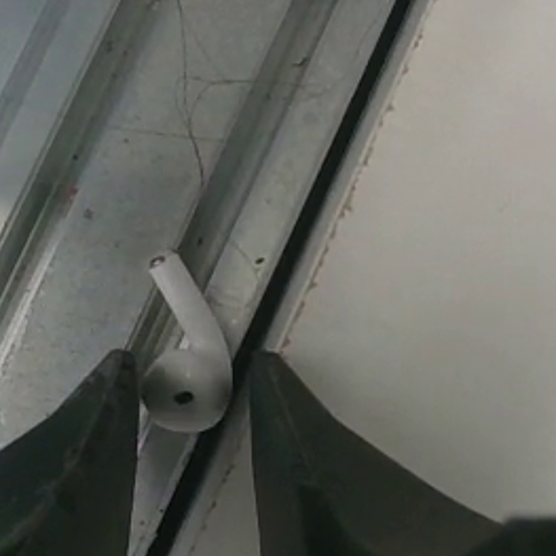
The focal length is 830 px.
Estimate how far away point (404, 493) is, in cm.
8.4
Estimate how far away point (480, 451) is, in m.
0.157
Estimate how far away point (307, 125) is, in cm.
15.6
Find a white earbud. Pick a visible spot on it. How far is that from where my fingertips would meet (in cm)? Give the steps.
Where the fingertips would meet: pixel (194, 370), depth ~ 14.9 cm
White earbud: pixel (187, 383), depth ~ 14.9 cm
Ahead = object depth - fingertip depth = 14.9 - 14.9 = 0.0 cm
Right of the fingertips ~ -0.1 cm
Down from the fingertips ~ 0.2 cm
Total distance = sqrt(ahead**2 + right**2 + down**2) = sqrt(0.0**2 + (-0.1)**2 + 0.2**2) = 0.2 cm
